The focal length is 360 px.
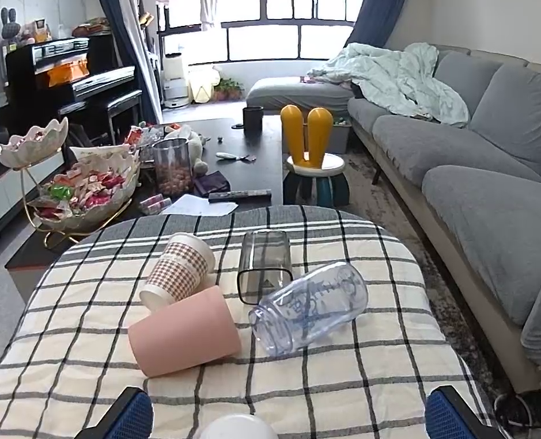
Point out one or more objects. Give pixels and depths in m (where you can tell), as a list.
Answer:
- checked paper cup (177, 270): 0.423 m
- clear grey cup (265, 264)
- pink cup (184, 331): 0.329 m
- clear bottle (313, 306)
- dark coffee table (226, 172)

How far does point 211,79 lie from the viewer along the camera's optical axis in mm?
4618

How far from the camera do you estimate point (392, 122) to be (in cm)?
165.0

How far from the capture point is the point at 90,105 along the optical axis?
2.485 meters

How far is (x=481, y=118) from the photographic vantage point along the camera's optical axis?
1676mm

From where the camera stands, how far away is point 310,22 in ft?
14.279

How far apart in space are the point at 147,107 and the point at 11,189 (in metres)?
1.841

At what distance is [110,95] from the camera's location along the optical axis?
9.182 feet

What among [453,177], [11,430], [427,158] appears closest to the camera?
[11,430]

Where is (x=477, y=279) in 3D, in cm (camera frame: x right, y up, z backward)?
(56.9, -14.3, -85.1)

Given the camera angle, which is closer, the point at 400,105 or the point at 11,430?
the point at 11,430

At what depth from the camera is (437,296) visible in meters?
1.155

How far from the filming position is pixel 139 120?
10.825 feet

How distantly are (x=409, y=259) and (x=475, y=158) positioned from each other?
3.326 feet

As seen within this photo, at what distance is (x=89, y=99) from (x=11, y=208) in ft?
3.981

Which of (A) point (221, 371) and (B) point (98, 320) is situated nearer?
(A) point (221, 371)

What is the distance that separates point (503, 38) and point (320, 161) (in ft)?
5.642

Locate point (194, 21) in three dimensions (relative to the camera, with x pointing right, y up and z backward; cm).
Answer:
(-103.8, 276.4, -425.5)
